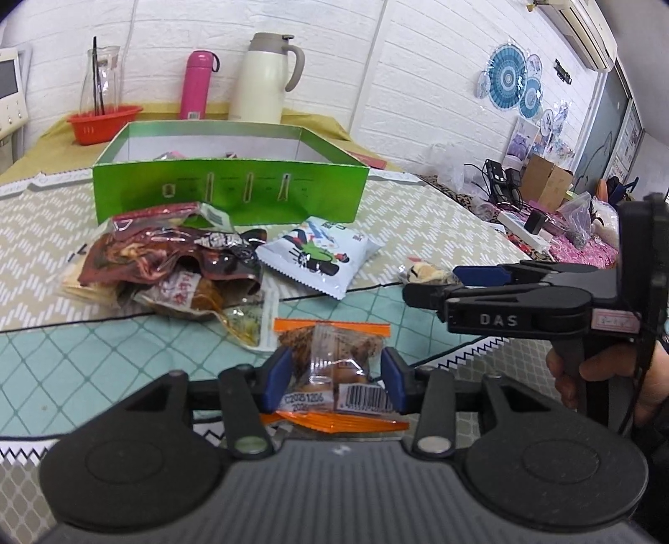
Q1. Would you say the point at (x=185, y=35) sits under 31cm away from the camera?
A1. nope

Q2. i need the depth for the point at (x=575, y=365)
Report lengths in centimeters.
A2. 15.6cm

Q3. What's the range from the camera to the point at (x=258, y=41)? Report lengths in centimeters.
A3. 54.0cm

